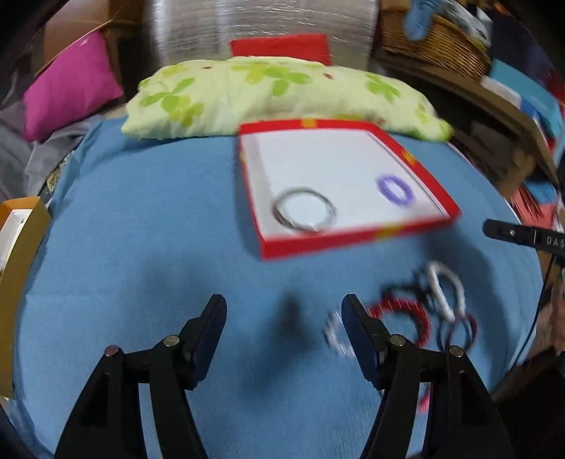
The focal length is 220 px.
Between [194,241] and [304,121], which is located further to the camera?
[304,121]

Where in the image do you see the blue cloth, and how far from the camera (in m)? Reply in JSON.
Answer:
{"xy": [141, 247], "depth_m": 0.202}

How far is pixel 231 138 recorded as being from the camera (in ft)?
1.165

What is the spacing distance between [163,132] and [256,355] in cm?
40.1

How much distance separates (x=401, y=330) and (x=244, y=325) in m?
0.134

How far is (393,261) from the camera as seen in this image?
0.202 m

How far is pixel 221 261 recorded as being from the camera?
0.196 meters

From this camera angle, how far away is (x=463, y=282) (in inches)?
7.25

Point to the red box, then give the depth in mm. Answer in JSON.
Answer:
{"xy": [353, 240], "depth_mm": 200}

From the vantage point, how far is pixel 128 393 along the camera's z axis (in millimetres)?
48

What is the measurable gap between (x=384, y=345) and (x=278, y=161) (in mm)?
280

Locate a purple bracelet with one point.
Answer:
(394,188)

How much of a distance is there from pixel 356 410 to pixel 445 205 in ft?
0.919

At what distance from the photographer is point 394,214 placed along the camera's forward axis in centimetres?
23.8

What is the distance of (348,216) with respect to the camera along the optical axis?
23.1 centimetres

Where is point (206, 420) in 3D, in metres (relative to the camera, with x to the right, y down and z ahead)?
(-0.057, 0.133, 0.114)

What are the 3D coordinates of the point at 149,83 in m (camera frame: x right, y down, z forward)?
(-0.296, -0.355, 0.314)

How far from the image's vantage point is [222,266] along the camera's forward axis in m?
0.193

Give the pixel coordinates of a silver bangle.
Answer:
[304, 209]
